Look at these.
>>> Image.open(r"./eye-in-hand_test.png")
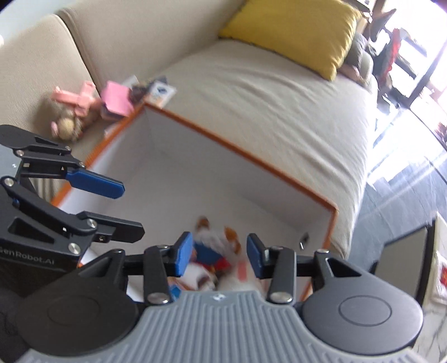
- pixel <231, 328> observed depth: 4 centimeters
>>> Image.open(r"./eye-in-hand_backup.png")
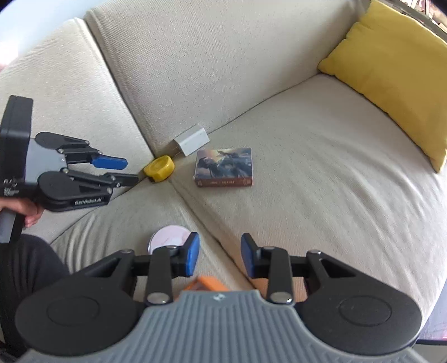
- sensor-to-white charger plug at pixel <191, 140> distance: 35 centimeters
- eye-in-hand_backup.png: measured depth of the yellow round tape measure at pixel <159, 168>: 33 centimeters
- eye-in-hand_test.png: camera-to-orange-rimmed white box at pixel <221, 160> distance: 30 centimeters
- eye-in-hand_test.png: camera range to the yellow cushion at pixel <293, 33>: 54 centimeters
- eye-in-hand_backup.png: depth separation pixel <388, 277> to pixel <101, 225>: 8 centimeters
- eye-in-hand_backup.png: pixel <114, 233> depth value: 29 centimeters
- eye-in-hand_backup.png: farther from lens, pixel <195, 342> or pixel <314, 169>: pixel <314, 169>
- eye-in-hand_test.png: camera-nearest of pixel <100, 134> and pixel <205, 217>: pixel <205, 217>
